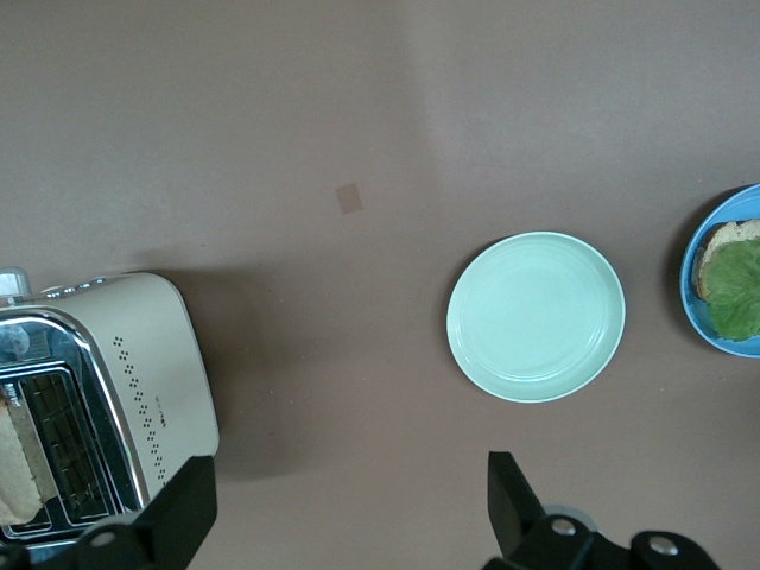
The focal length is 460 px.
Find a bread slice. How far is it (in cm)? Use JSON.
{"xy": [729, 232], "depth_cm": 49.4}
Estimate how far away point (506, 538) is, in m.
0.125
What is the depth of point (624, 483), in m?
0.581
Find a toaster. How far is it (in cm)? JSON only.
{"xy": [107, 394], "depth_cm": 37.4}
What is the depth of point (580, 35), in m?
0.470
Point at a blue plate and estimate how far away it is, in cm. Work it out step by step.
Position in the image: (537, 308)
Edge pixels: (472, 380), (599, 254)
Span in pixels = √((599 - 472)² + (380 - 254)²) = 179 px
Physical span ≈ 20.0 cm
Distance = focal length × physical span / span in pixels = 460 × 20.0 / 179 = 51.4 cm
